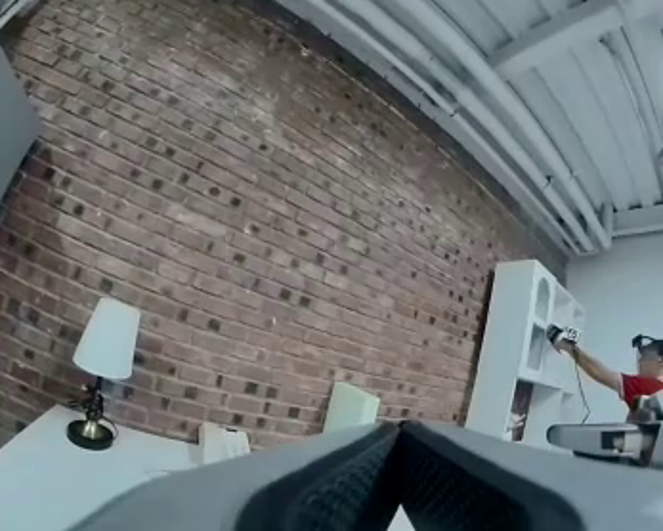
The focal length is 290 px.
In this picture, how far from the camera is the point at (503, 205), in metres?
roughly 1.749 m
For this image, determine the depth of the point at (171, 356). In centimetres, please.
roughly 89.6 cm
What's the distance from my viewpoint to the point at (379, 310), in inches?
roughly 48.7 in
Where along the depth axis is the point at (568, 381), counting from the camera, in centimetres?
roughly 143.3 cm
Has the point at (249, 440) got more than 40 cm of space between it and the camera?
yes
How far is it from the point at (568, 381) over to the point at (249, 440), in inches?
roughly 77.1 in
